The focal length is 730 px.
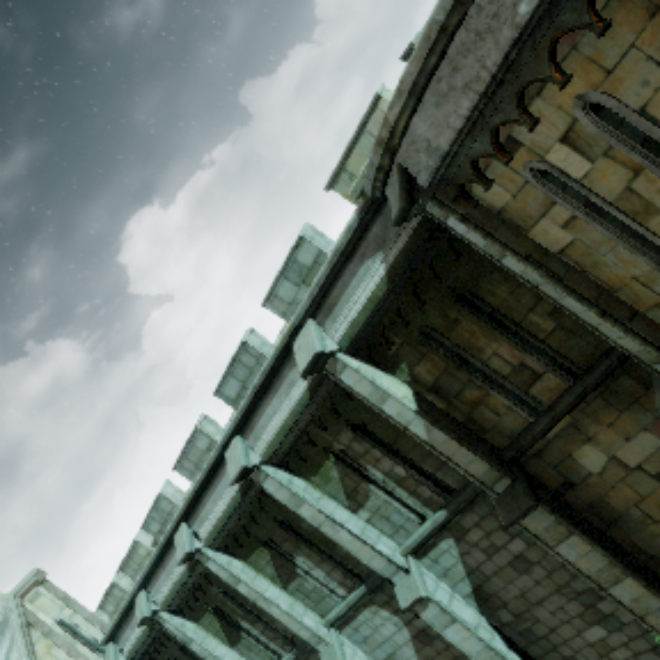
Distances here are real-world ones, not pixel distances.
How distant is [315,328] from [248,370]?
21.9ft

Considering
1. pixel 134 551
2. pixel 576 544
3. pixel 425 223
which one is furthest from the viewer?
pixel 134 551

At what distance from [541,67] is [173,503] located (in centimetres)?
1933

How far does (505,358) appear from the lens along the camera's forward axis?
40.8ft

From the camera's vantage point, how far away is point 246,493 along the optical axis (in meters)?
16.1

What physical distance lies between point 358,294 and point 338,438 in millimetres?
3379

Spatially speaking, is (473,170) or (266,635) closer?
(473,170)

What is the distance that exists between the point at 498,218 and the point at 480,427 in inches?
191

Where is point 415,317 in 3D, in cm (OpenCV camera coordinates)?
(144, -17, 1272)

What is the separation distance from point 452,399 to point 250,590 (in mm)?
7813

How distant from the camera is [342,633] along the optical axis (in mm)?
17434

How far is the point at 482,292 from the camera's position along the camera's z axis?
12047mm

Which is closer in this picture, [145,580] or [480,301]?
[480,301]

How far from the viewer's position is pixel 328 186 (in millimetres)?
16107

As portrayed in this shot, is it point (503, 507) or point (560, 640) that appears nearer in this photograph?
point (503, 507)

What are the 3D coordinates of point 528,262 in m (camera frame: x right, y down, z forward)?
(2.48, -0.82, 9.52)

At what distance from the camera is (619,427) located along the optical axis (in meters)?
12.1

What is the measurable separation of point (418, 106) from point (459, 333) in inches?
198

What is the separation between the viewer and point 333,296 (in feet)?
42.7

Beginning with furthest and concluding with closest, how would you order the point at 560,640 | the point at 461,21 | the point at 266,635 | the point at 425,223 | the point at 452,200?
the point at 266,635 → the point at 560,640 → the point at 425,223 → the point at 452,200 → the point at 461,21

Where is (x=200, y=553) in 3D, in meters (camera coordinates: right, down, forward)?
(-3.21, 5.53, 17.50)

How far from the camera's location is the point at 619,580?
1265 cm

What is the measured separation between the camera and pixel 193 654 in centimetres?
2068
